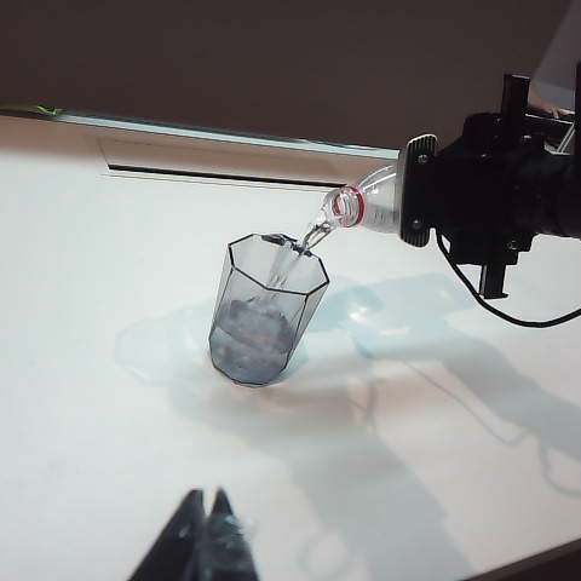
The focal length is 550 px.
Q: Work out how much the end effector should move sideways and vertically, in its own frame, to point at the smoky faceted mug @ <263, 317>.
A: 0.8 cm to the right and 13.6 cm down
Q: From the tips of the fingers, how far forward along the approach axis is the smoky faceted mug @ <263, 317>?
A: approx. 28.4 cm
